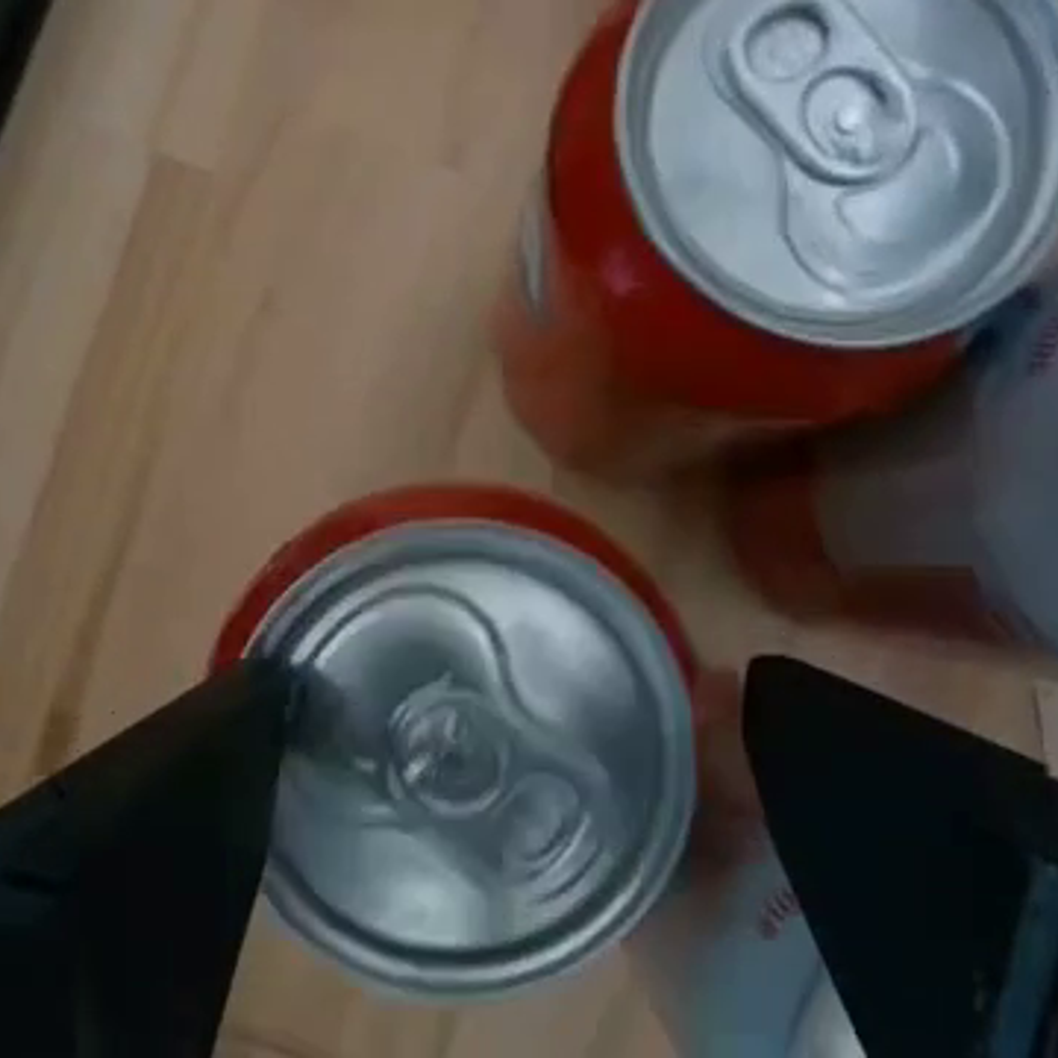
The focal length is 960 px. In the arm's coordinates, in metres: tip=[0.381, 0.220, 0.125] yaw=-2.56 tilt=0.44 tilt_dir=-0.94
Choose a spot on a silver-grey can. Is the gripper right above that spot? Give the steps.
Silver-grey can: at (489, 762)
Where the gripper would land: (502, 703)
Offset right in the picture ≈ -0.002 m
Offset up in the picture ≈ -0.006 m
Picture right, in the arm's axes = (cos(yaw), sin(yaw)) = (cos(-2.56), sin(-2.56)) = (-0.836, -0.549)
Picture up, in the arm's axes = (-sin(yaw), cos(yaw)) = (0.549, -0.836)
Move = offset right * picture right + offset up * picture up = -0.002 * (-0.836, -0.549) + (-0.006) * (0.549, -0.836) = (-0.002, 0.006) m
New position = tip + move = (0.381, 0.220) + (-0.002, 0.006) = (0.379, 0.226) m
Length of the move = sqrt((-0.002)^2 + 0.006^2) = 0.006 m
Lined up (within 0.02 m)? 0.006 < 0.02, so yes
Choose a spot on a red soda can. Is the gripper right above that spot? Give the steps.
Red soda can: at (815, 157)
Where the gripper would land: (502, 703)
Offset right in the picture ≈ 0.036 m
Offset up in the picture ≈ 0.062 m
Picture right, in the arm's axes = (cos(yaw), sin(yaw)) = (cos(-2.56), sin(-2.56)) = (-0.836, -0.549)
Picture up, in the arm's axes = (-sin(yaw), cos(yaw)) = (0.549, -0.836)
Move = offset right * picture right + offset up * picture up = 0.036 * (-0.836, -0.549) + 0.062 * (0.549, -0.836) = (0.004, -0.072) m
New position = tip + move = (0.381, 0.220) + (0.004, -0.072) = (0.385, 0.148) m
Length of the move = sqrt(0.004^2 + (-0.072)^2) = 0.072 m
Lined up (within 0.02 m)? 0.072 >= 0.02, so no
